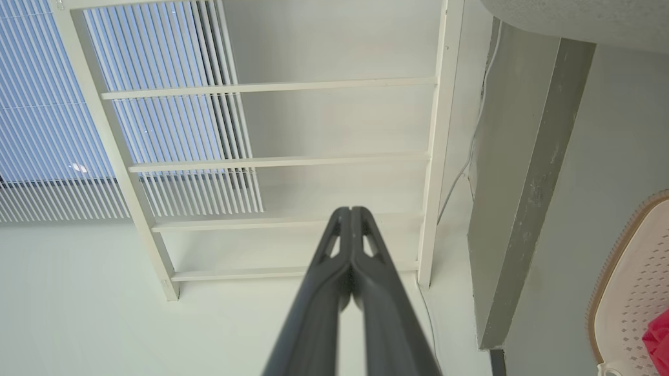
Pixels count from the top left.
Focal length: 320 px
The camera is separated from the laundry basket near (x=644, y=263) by 379 mm.
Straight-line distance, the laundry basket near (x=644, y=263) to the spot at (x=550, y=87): 375 mm.
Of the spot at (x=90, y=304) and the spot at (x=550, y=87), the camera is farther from the spot at (x=90, y=304).
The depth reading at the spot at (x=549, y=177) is 695 mm.
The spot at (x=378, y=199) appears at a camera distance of 1140 mm.
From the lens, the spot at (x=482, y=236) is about 950 mm away.
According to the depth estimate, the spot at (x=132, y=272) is 1090 mm from the camera.
